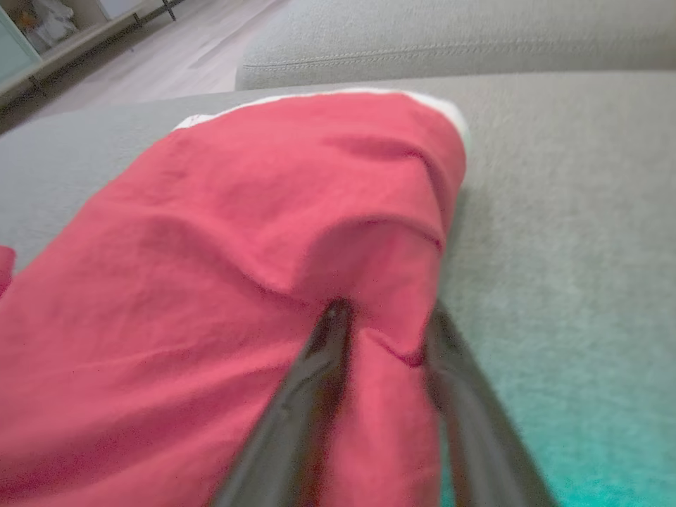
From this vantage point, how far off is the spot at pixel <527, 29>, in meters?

0.331m

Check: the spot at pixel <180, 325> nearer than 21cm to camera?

yes

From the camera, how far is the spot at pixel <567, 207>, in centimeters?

11.6cm

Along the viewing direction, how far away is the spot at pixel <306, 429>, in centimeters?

6.9cm

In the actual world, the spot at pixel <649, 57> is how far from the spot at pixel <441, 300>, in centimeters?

37.9cm

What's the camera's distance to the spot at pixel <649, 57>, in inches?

11.7in

